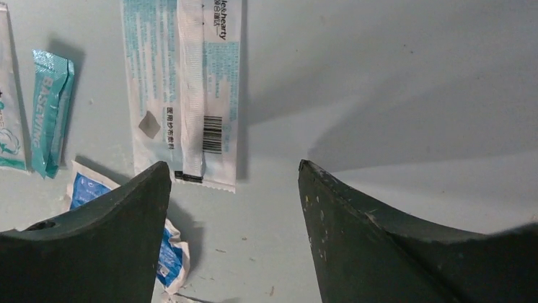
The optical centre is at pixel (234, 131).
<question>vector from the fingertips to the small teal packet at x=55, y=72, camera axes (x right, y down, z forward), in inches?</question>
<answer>(-3.8, -1.9, 0.7)</answer>
